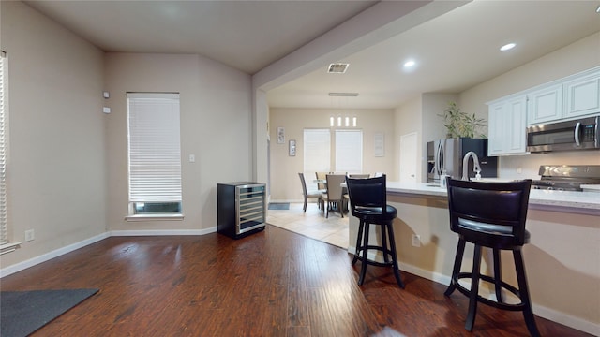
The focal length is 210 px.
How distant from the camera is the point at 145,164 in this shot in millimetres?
3371

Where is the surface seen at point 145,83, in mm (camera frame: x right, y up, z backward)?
(-2455, 1351, -3281)

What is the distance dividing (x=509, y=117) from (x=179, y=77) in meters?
5.50

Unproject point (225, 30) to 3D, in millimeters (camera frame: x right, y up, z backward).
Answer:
(-979, 1817, -2709)

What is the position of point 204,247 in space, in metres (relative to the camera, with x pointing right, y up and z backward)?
(-1.33, -1.11, -2.89)

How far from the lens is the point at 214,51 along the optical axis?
3.25 m

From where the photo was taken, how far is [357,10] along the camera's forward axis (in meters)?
2.34

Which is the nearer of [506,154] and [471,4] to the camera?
[471,4]

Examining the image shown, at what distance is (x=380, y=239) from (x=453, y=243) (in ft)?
2.33

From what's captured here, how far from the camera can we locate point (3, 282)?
6.63 feet

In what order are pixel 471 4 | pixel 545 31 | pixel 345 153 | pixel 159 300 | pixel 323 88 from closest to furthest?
pixel 159 300
pixel 471 4
pixel 545 31
pixel 323 88
pixel 345 153

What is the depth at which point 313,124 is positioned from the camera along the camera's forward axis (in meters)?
6.39

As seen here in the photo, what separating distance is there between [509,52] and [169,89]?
5396 millimetres

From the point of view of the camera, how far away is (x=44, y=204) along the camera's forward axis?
2451mm

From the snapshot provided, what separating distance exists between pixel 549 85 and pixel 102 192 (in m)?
6.70

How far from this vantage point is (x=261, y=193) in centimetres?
371

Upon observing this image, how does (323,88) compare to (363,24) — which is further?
(323,88)

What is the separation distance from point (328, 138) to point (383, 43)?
143 inches

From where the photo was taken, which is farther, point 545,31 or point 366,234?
point 545,31

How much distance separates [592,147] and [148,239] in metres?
5.99

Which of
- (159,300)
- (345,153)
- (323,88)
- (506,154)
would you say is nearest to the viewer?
(159,300)

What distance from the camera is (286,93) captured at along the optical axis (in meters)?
5.05

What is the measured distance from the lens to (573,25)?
2.55 meters
